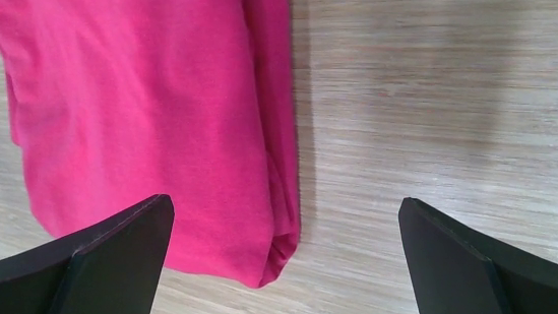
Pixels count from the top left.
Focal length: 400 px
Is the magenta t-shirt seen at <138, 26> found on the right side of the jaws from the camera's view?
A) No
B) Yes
A
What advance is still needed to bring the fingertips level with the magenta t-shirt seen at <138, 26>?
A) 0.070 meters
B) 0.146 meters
A
